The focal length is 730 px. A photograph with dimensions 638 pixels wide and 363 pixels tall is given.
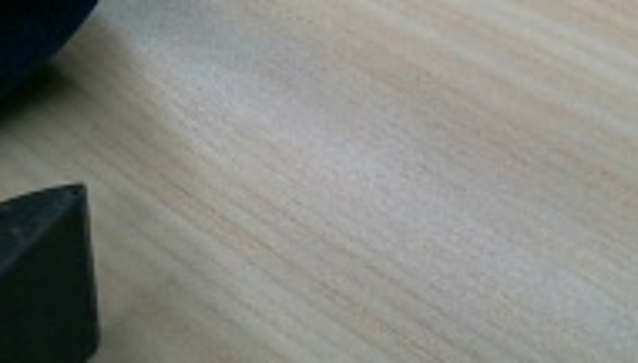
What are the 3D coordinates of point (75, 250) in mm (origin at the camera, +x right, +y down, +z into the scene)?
(-26, 7, 79)

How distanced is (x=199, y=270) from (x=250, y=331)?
0.038ft

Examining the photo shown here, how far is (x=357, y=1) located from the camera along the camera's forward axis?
0.408 feet

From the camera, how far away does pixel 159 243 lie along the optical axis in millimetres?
108

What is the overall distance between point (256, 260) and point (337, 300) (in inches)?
0.51

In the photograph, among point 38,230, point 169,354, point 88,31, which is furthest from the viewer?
point 88,31

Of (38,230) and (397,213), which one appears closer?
(38,230)

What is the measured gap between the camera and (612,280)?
0.10 meters

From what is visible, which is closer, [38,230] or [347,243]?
[38,230]

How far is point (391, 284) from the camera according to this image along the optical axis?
103 mm

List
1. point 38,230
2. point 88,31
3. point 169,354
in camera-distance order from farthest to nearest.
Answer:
point 88,31 → point 169,354 → point 38,230

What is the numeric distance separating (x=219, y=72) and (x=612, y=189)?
64 millimetres

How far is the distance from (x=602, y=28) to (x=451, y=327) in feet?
0.19

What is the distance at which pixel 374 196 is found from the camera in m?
0.11

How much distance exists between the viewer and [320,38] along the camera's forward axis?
12.1cm

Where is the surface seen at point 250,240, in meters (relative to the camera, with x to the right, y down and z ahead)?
(-0.010, 0.008, 0.107)

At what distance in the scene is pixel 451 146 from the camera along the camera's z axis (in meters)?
0.11

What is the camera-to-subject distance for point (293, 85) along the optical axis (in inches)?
4.65

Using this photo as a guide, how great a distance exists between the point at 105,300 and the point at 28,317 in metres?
0.04

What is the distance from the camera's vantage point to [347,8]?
124 mm

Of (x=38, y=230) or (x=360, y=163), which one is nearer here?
(x=38, y=230)

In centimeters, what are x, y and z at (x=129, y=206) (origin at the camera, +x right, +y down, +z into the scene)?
(-2.8, 0.4, 11.0)
